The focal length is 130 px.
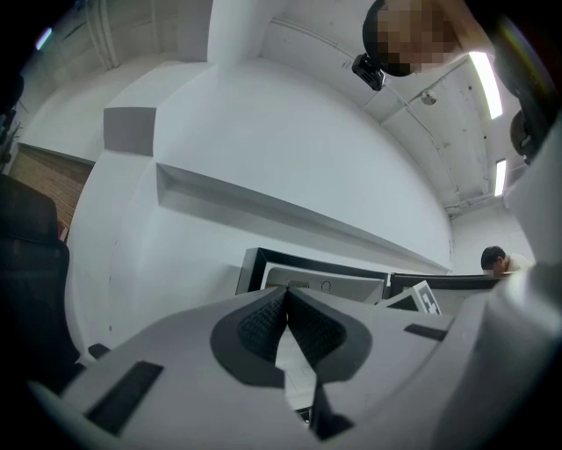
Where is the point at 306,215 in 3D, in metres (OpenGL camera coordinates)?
(0.120, 0.041, -0.677)

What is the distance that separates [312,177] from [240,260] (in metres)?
0.54

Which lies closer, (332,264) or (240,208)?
(332,264)

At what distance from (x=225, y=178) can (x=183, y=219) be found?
0.28 metres

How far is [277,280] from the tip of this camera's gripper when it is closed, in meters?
0.36

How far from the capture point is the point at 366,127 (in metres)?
1.08

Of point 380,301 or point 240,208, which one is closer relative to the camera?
point 380,301

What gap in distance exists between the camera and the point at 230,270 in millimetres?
567

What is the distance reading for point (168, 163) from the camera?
1.402ft

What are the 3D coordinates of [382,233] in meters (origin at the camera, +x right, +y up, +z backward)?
(0.675, -0.065, -0.774)

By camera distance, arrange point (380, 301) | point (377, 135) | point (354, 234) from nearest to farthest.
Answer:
1. point (380, 301)
2. point (354, 234)
3. point (377, 135)

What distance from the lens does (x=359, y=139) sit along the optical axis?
93.9 cm

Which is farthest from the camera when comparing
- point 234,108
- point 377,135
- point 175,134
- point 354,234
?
point 377,135

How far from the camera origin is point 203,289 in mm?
510

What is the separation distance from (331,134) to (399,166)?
105.3 centimetres

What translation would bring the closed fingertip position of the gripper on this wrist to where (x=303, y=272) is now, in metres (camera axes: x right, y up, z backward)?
(0.034, -0.048, -0.151)

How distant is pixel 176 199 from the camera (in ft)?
1.78

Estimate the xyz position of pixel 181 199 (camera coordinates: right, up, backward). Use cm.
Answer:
(-49.6, 12.1, -55.1)

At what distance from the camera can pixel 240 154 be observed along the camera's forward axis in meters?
0.55

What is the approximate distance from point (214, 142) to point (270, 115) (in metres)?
0.39

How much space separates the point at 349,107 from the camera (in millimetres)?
1057

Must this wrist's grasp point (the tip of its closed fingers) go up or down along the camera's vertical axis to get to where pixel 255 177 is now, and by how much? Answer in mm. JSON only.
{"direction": "up", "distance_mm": 254}

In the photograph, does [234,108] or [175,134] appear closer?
[175,134]

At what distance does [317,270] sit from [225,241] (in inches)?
18.47

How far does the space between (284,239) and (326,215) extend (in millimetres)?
241

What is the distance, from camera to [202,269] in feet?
1.73

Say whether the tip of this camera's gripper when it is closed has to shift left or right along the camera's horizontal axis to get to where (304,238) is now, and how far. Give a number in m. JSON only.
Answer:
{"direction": "right", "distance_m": 0.111}
